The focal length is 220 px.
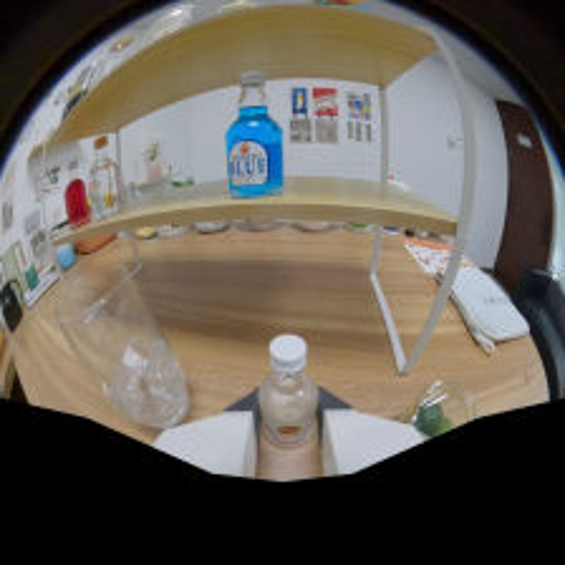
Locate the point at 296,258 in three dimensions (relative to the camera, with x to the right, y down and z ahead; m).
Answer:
(0.026, -0.049, 0.421)

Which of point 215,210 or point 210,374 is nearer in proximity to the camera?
point 215,210

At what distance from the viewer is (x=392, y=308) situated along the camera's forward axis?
0.28 metres

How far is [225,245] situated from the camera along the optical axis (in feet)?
1.61

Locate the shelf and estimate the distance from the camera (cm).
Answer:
(316, 203), 11.9 cm

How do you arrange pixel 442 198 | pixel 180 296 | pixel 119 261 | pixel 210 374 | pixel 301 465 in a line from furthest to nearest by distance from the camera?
pixel 442 198 → pixel 119 261 → pixel 180 296 → pixel 210 374 → pixel 301 465

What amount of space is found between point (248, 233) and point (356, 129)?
163.1 cm

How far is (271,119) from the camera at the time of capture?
0.12 metres

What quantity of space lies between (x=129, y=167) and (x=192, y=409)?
1.51 metres

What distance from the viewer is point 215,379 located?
198 millimetres

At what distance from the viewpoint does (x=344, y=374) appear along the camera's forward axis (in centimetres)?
20.0

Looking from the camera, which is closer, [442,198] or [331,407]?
[331,407]

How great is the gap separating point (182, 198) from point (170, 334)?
0.17m

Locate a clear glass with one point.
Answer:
(127, 351)

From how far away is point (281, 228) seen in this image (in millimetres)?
581

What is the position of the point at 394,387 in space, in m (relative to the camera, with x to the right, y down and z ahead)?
(0.110, 0.101, 0.179)

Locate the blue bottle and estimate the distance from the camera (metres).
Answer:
[256, 142], 0.115 metres

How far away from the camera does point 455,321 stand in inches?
9.66

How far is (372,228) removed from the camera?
543mm

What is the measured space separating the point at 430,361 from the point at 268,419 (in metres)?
0.20
